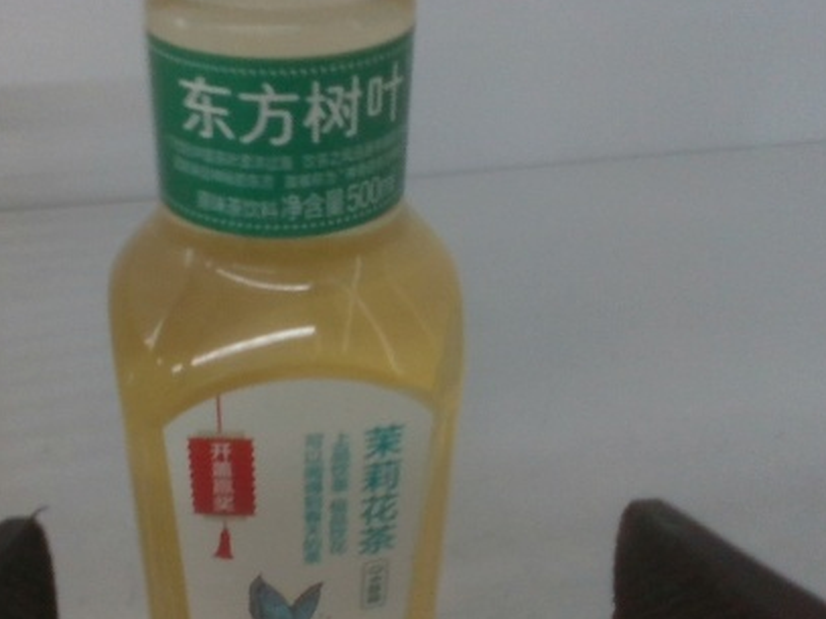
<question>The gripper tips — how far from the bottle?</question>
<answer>The bottle is 44 mm away.</answer>
